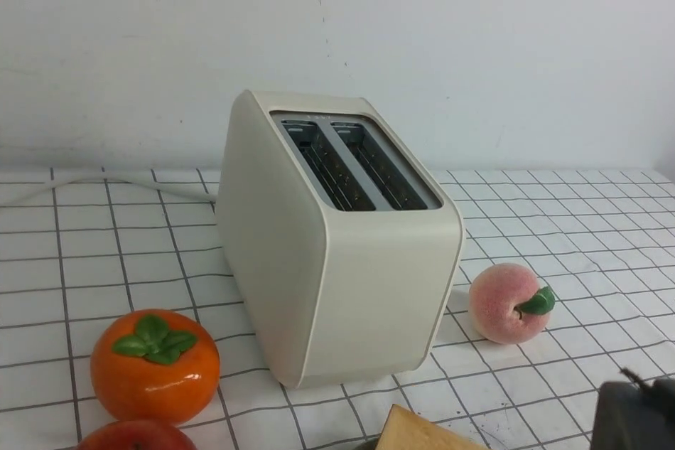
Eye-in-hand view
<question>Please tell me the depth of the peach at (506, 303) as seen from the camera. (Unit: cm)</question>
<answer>57.1</answer>
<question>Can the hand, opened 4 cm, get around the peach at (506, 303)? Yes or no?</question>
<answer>No</answer>
